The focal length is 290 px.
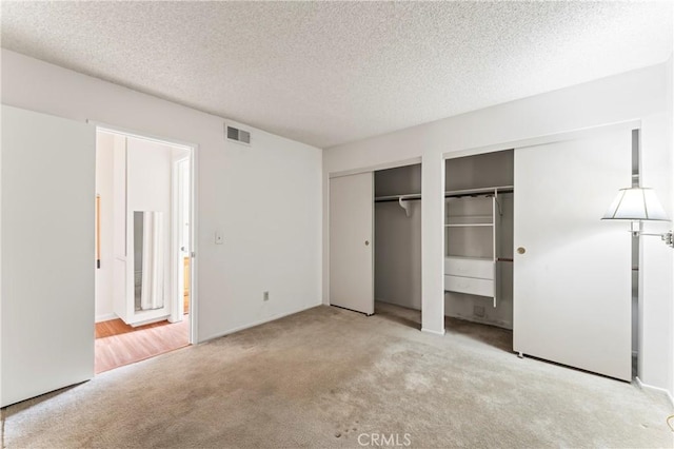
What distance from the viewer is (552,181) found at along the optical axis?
8.70 feet

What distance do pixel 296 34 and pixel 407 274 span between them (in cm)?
367

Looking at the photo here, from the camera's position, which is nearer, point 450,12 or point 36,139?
point 450,12

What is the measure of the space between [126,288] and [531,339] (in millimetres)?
4683

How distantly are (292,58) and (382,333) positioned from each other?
291cm

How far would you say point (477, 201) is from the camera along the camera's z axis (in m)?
3.86

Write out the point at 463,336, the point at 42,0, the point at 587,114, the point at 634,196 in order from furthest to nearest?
the point at 463,336 → the point at 587,114 → the point at 634,196 → the point at 42,0

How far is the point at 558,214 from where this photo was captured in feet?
8.59

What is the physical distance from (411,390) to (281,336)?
5.24 ft

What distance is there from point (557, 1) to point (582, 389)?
2.64 meters

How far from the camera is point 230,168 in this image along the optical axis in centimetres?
341

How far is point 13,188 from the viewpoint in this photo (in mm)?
1999

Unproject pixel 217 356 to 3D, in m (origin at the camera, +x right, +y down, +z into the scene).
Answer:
(-1.14, 1.26, 2.78)

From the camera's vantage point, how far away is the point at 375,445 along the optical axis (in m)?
1.66

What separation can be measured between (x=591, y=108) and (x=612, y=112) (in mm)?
145

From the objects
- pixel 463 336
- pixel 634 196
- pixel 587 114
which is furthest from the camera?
pixel 463 336

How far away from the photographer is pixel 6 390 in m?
1.96

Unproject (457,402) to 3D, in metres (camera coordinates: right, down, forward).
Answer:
(0.85, 1.25, 2.05)

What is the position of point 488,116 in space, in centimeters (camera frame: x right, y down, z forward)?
(155, -111, 298)

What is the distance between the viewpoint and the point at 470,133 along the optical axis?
3102 millimetres

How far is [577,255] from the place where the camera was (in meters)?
2.53

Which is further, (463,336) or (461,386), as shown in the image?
(463,336)
